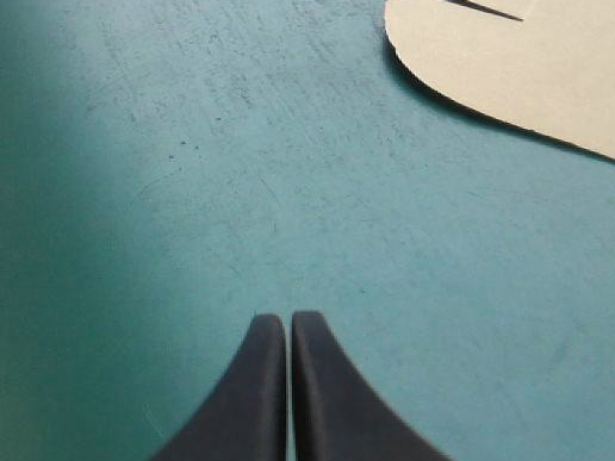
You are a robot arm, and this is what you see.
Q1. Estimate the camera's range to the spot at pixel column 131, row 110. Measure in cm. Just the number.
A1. 39.6

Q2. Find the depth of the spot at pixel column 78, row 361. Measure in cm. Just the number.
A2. 28.6

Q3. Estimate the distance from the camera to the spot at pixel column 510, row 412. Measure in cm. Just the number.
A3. 26.3

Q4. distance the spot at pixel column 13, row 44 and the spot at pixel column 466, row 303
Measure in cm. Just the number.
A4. 39.0

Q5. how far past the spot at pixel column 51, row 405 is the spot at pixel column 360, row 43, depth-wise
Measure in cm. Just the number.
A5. 15.4

